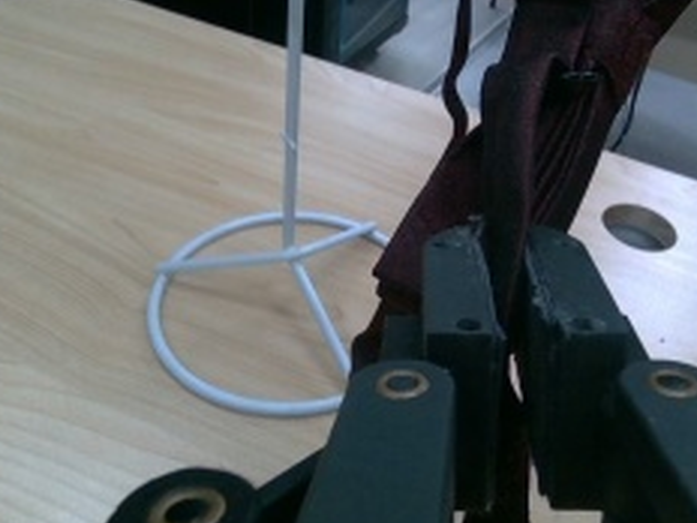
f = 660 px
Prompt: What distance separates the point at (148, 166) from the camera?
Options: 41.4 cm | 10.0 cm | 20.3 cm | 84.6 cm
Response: 41.4 cm

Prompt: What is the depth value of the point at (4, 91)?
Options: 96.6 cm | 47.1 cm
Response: 47.1 cm

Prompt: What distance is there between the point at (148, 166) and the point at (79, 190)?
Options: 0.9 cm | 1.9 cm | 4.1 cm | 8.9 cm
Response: 4.1 cm

